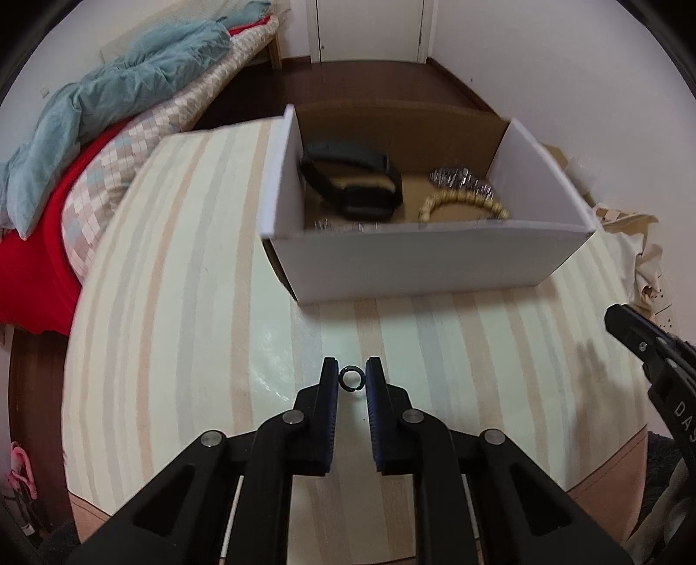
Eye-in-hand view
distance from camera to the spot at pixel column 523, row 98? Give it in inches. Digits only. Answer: 29.8
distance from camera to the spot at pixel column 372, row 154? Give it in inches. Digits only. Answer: 6.1
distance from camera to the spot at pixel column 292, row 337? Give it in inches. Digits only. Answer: 6.2
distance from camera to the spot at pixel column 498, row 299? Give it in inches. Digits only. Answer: 6.6
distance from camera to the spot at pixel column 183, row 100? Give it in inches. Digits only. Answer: 14.9
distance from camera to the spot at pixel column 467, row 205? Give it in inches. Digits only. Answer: 7.9
